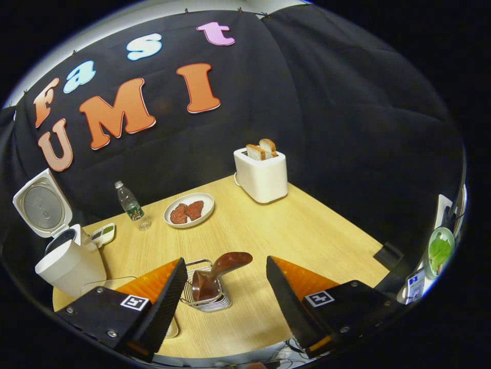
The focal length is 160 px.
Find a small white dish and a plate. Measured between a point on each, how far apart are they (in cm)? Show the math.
Small white dish: pixel (102, 237), depth ≈ 53.4 cm
Plate: pixel (188, 199), depth ≈ 65.6 cm
Gap across the image ≈ 42.9 cm
Depth gap = 65.6 - 53.4 = 12.2 cm
Distance = √(gap across the image² + depth gap²) = √(42.9² + 12.2²) = 44.6 cm
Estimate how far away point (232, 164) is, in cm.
85.4
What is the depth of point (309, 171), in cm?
92.5
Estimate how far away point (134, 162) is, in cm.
71.4
